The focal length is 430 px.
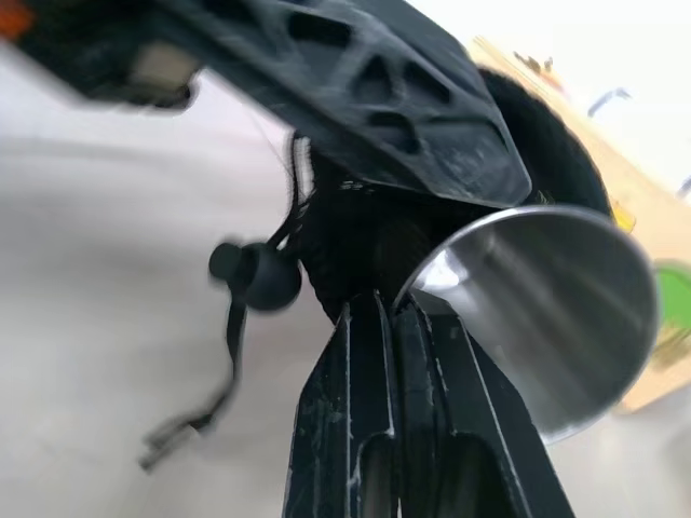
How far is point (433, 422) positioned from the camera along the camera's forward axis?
0.06m

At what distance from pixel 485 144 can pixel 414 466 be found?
55 mm

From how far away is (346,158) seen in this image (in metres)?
0.07

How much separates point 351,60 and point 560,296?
75 mm

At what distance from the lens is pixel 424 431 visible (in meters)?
0.06

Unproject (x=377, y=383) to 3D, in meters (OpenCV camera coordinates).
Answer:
(0.005, 0.018, 0.062)

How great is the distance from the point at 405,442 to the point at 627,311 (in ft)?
0.18

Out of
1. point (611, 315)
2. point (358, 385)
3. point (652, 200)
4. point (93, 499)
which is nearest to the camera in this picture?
point (358, 385)

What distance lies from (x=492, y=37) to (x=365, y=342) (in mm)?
327

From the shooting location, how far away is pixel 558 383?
9.9cm

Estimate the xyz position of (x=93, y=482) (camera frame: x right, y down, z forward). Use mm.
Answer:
(-73, 66, 123)

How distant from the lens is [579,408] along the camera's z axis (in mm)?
92

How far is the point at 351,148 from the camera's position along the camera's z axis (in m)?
0.07

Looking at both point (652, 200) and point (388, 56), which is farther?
point (652, 200)

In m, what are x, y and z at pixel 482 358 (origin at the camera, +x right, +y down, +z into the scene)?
(0.022, 0.016, 0.067)

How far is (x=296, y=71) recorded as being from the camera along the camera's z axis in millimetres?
63

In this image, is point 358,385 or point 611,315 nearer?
point 358,385

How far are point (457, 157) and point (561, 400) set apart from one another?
6.2cm

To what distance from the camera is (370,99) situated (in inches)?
2.64

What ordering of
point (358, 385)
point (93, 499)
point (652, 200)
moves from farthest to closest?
point (652, 200), point (93, 499), point (358, 385)

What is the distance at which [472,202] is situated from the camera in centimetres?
7.6
